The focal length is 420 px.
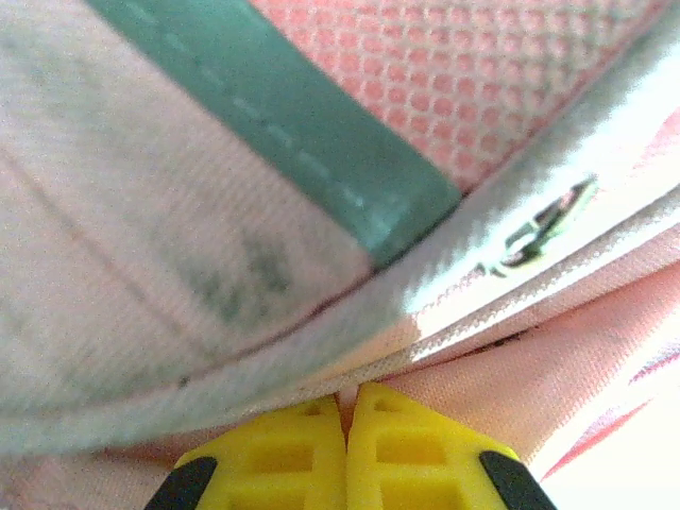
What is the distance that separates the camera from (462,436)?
2.67 inches

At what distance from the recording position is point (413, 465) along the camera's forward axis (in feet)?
0.199

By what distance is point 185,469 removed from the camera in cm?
6.0

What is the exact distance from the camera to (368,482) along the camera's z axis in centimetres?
5.6

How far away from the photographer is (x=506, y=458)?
62 millimetres

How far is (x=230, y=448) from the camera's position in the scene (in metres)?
0.066

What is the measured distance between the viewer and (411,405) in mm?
80

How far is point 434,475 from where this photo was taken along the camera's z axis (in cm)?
5.8

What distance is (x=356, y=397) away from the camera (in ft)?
0.268
